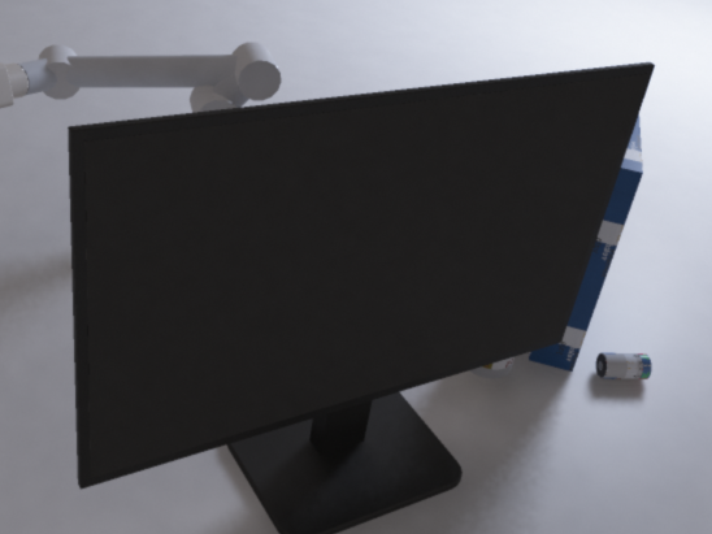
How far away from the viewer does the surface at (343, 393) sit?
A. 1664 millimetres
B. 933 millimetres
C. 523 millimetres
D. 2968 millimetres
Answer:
B
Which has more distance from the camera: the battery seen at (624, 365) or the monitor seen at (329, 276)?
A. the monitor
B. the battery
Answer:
B
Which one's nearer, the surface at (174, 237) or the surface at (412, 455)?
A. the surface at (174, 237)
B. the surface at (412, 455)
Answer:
A
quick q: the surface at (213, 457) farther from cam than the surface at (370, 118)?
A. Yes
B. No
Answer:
A
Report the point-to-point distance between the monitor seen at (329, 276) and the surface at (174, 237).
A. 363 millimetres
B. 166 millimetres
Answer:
B
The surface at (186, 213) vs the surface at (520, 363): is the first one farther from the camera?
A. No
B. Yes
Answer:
A
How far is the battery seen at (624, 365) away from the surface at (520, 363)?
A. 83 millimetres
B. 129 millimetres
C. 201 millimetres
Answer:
B
